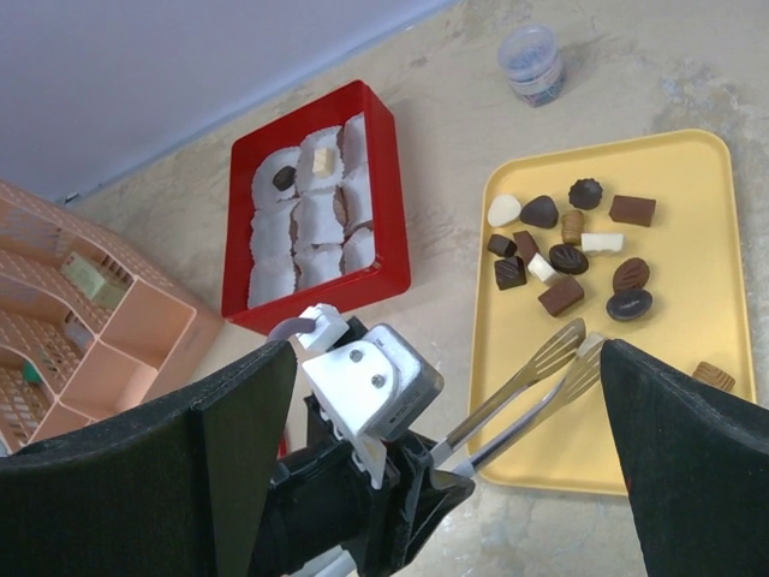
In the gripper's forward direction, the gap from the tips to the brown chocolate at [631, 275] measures 200 mm.
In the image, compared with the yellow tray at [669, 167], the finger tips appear lower.
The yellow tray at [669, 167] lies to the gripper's right.
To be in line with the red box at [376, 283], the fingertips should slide 72 mm left.
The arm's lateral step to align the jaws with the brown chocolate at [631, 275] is 149 mm right.
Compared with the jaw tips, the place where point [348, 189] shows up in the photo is higher.
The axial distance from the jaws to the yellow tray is 296 mm.
